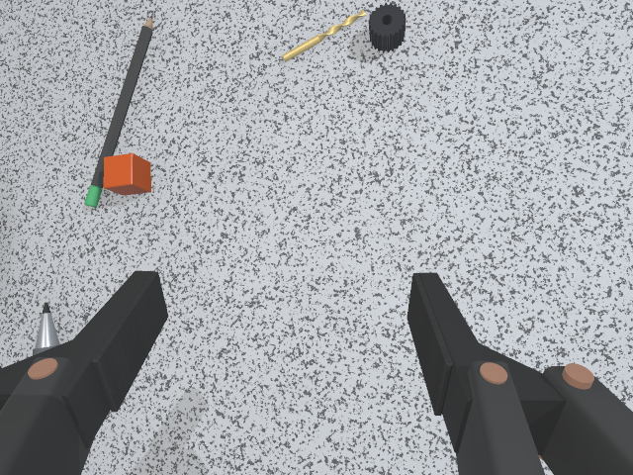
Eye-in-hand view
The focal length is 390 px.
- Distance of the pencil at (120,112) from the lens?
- 28.0 centimetres.
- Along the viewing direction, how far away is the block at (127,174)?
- 25.6 centimetres.
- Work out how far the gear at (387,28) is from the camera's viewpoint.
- 24.1 centimetres.
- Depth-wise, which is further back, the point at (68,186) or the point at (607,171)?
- The point at (68,186).
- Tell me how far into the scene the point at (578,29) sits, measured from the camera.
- 23.6 centimetres.
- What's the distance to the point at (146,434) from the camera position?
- 25.2 centimetres.
